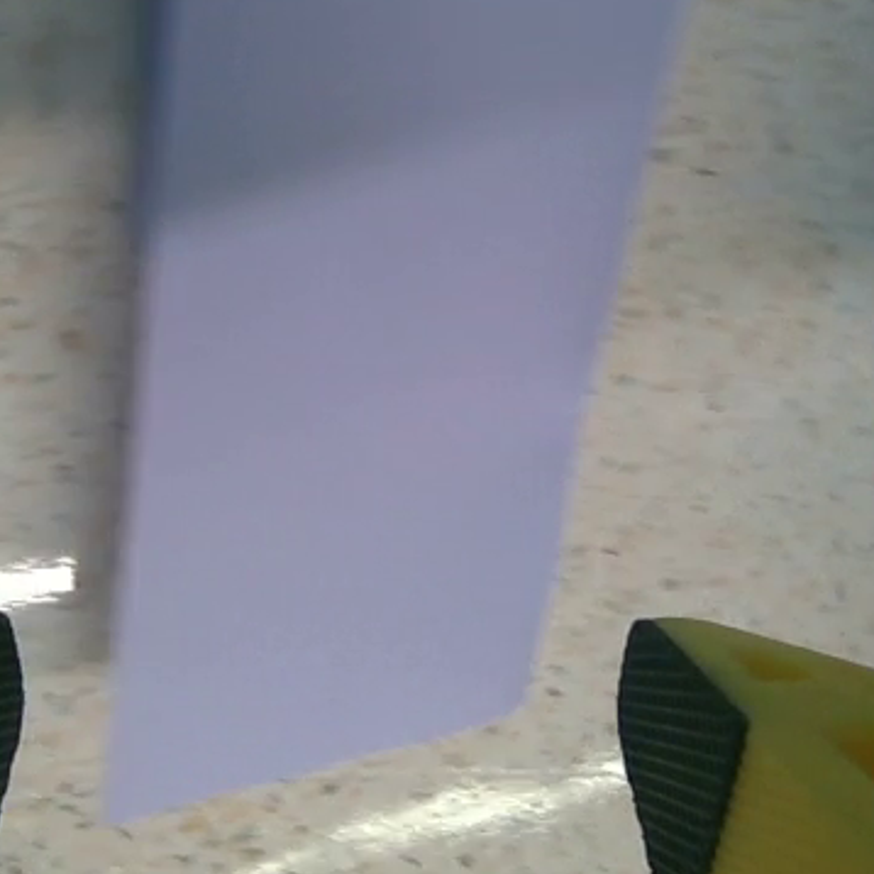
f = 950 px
fingertip distance (the paper at (x=391, y=267)) (inches)	3.8
